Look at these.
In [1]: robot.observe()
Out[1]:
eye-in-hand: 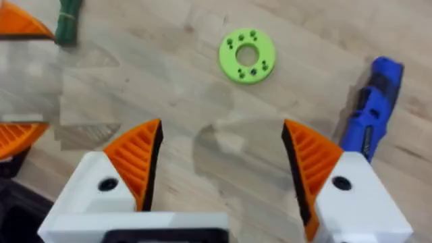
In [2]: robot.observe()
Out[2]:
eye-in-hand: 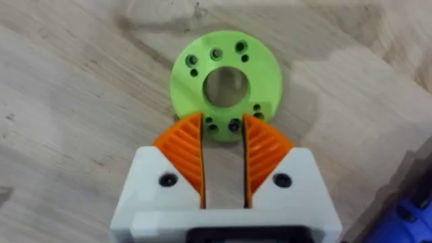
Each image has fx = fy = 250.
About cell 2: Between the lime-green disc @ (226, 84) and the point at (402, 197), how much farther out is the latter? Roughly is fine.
3 centimetres
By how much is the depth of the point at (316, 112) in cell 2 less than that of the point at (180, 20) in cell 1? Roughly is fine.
19 centimetres
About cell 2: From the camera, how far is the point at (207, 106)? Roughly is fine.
19 centimetres
